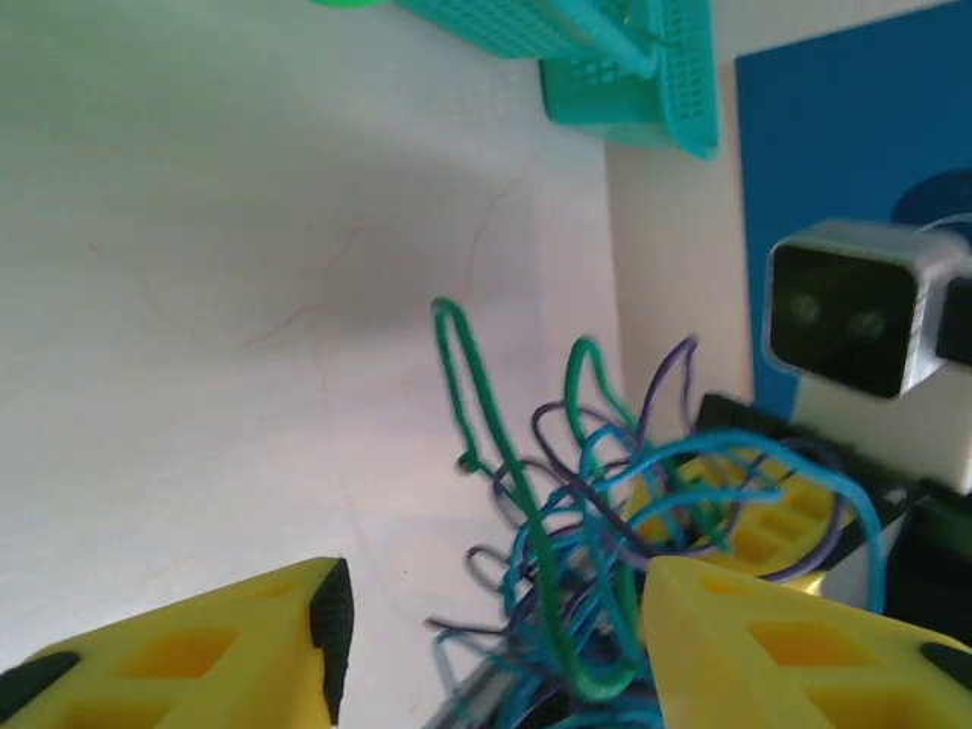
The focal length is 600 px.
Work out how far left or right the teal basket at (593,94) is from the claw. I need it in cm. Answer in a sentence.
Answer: The left-right offset of the teal basket at (593,94) with respect to the end effector is 7.8 cm right.
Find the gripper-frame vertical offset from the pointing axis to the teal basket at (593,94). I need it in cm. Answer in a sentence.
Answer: The TCP, moving up or down in the gripper's own frame to center on the teal basket at (593,94), needs to go 6.0 cm up.
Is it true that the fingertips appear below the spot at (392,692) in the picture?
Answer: No.
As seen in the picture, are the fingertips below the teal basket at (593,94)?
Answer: Yes.
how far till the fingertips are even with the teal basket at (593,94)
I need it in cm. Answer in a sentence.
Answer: Counting only the direction the gripper points, the teal basket at (593,94) is ahead of the jaw tips by 43.8 cm.
